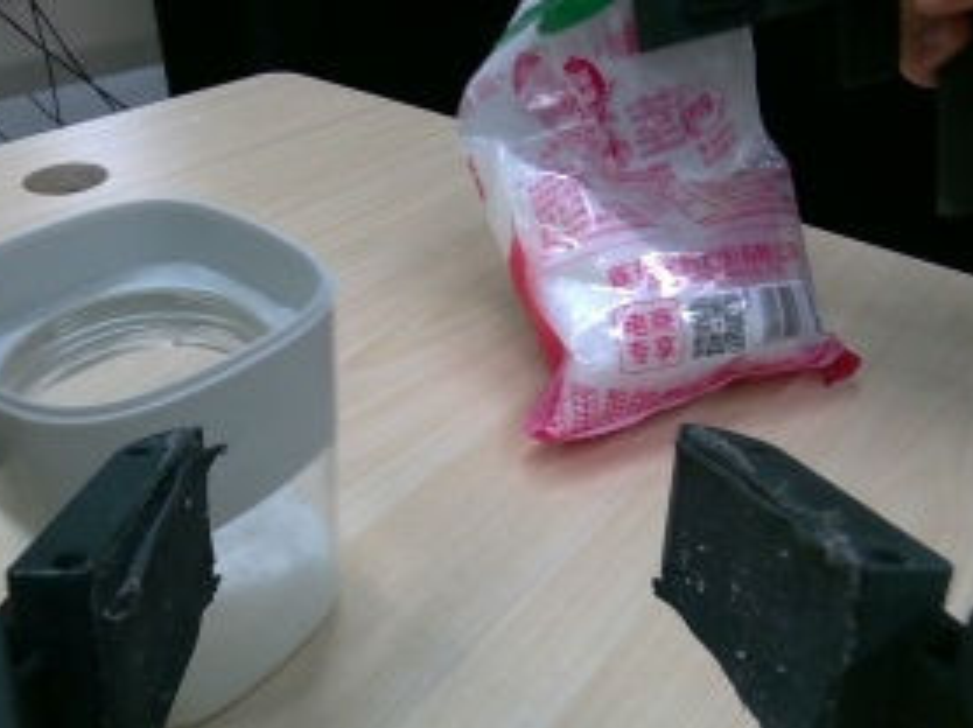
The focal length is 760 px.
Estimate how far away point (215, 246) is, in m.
0.186
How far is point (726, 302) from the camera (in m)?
0.282
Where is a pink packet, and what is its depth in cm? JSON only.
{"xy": [624, 162], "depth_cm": 29.2}
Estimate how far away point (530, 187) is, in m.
0.293
